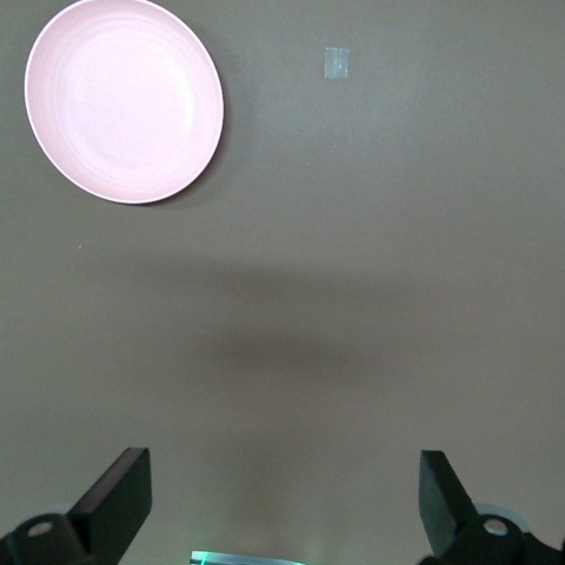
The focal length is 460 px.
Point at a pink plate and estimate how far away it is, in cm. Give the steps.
Position in the image: (125, 94)
Edges: (26, 101), (223, 101)
Span in the image = 223 - 26 = 197 px
Physical span ≈ 20.1 cm
Distance = focal length · physical span / span in the image = 460 · 20.1 / 197 = 46.9 cm
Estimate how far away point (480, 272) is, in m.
0.535
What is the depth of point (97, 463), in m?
0.587
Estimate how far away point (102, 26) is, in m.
0.457
